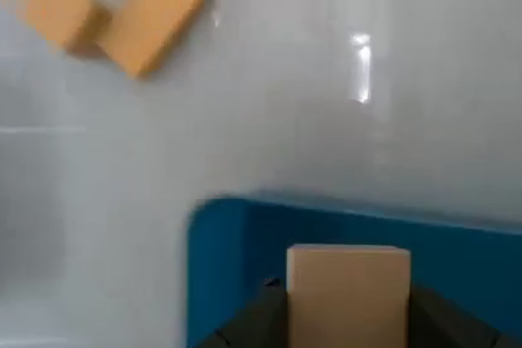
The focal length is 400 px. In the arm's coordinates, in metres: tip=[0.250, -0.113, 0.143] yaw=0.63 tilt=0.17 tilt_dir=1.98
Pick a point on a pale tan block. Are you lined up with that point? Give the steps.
Pale tan block: pixel (347, 326)
Spot straight below the gripper: (345, 297)
Gap right in the picture ≈ -0.001 m
Gap up in the picture ≈ -0.003 m
Picture right, in the arm's axes = (cos(yaw), sin(yaw)) = (cos(0.63), sin(0.63)) = (0.808, 0.589)
Picture up, in the arm's axes = (-sin(yaw), cos(yaw)) = (-0.589, 0.808)
Move = gap right · picture right + gap up · picture up = -0.001 · (0.808, 0.589) + (-0.003) · (-0.589, 0.808) = (0.001, -0.003) m
New position = tip + move = (0.250, -0.113) + (0.001, -0.003) = (0.251, -0.116) m
Distance to move = √(0.001² + (-0.003)²) = 0.003 m
Lined up (within 0.02 m)? 0.003 < 0.02, so yes
